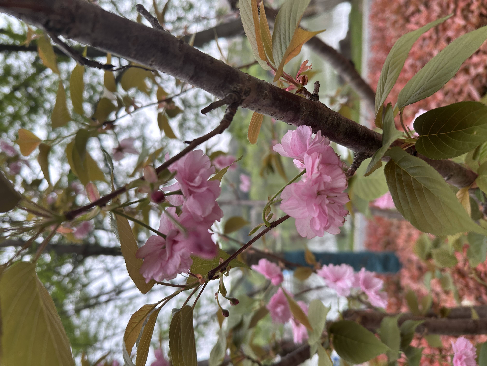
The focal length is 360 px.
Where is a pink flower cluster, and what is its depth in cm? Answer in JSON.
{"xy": [188, 219], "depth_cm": 20.6}
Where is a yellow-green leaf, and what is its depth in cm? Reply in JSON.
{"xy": [130, 253], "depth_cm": 23.7}
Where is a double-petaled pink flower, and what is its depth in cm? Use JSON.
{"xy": [315, 186], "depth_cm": 22.9}
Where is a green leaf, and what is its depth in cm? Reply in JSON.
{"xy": [399, 61], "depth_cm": 24.0}
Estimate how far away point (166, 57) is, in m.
0.204
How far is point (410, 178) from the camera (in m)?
0.239
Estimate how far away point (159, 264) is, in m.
0.217
